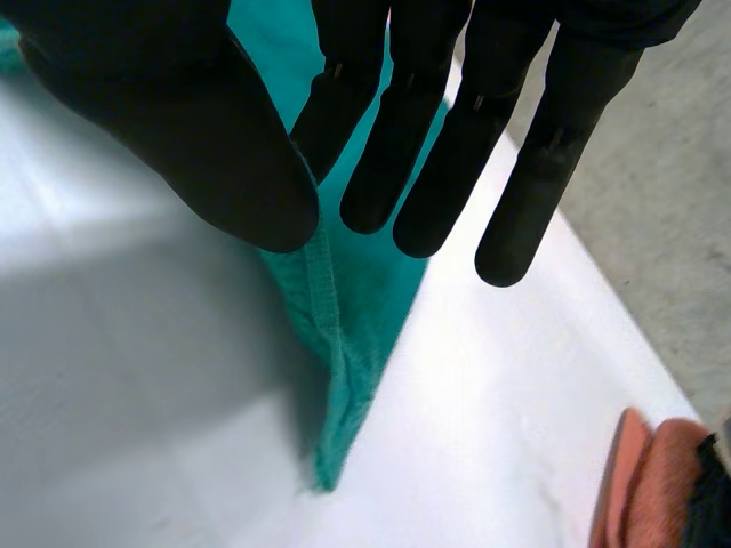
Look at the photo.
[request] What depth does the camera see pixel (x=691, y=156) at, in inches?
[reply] Approximately 18.9in
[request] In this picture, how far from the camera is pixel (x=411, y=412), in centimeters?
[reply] Approximately 19.9cm
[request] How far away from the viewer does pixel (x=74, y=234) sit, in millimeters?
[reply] Approximately 139mm
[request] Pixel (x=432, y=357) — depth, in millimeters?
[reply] Approximately 229mm
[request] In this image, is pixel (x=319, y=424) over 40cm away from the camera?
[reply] No
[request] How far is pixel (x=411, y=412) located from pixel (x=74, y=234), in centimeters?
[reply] Approximately 14.7cm
